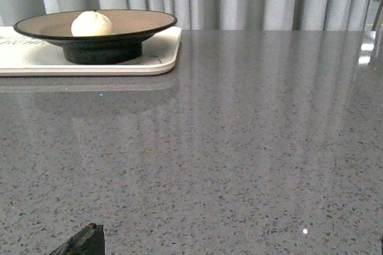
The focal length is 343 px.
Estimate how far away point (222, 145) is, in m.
0.29
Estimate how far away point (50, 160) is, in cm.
26.5
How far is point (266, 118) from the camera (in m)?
0.34
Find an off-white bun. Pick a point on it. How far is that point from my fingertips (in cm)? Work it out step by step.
Where the fingertips would meet: at (234, 234), depth ≈ 10.0 cm
Off-white bun: at (91, 22), depth ≈ 45.7 cm
Forward = object depth - fingertip depth = 45.7 - 10.0 = 35.7 cm
Right of the fingertips ≈ -16.5 cm
Down from the fingertips ≈ -20.4 cm
Straight-line distance = sqrt(forward^2 + right^2 + down^2) = sqrt(35.7^2 + (-16.5)^2 + (-20.4)^2) = 44.3 cm
